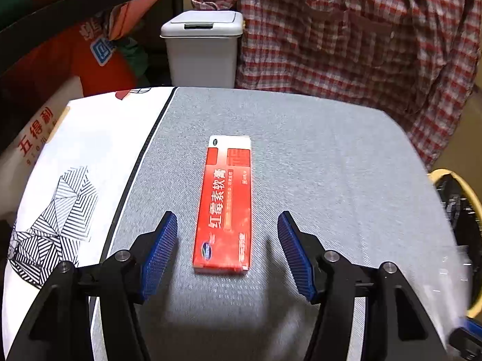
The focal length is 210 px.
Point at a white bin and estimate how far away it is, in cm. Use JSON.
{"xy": [202, 39], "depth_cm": 41.7}
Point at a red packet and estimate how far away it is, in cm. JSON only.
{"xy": [223, 234], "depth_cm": 12.1}
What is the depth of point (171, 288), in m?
0.117
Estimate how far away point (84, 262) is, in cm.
11.7
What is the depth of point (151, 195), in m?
0.163
